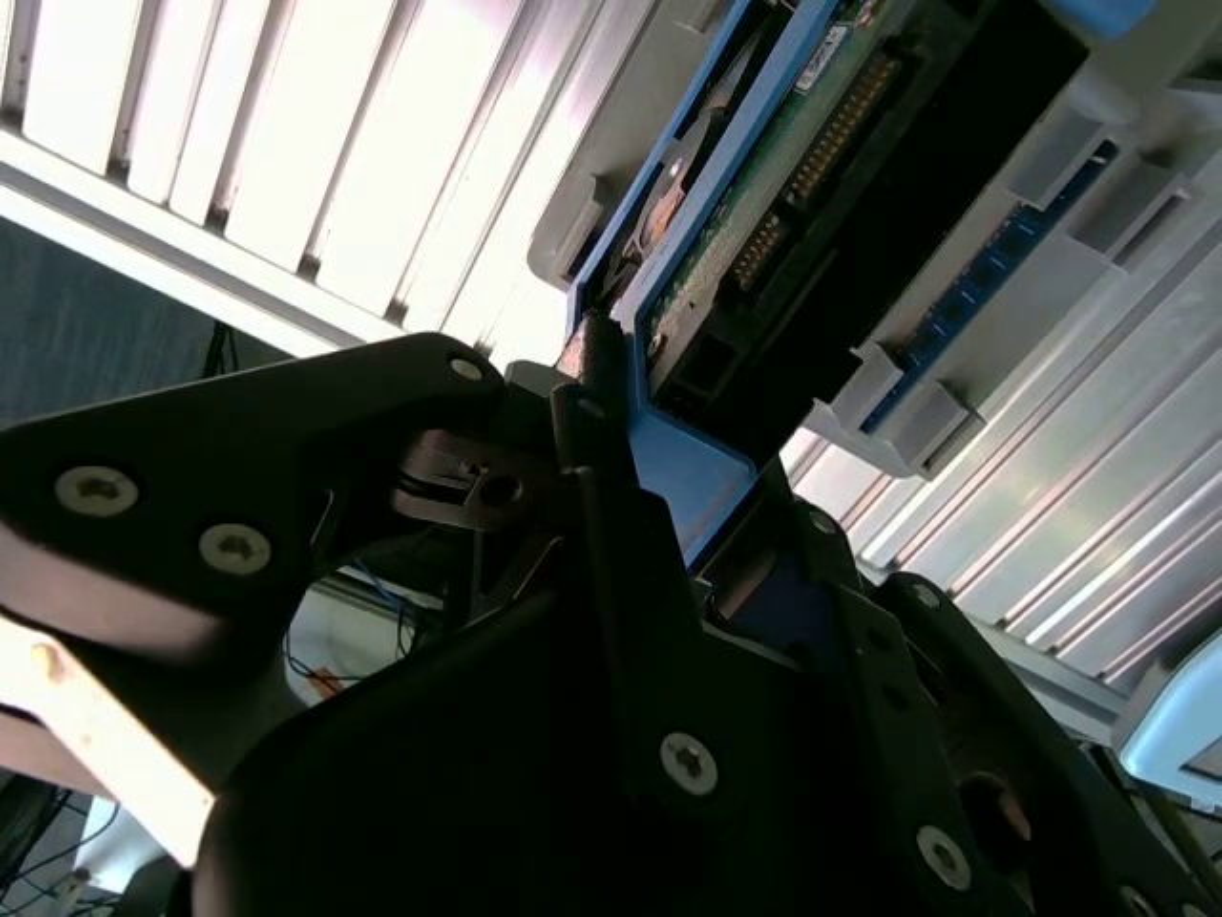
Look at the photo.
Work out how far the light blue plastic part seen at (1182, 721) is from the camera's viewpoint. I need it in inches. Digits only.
15.4
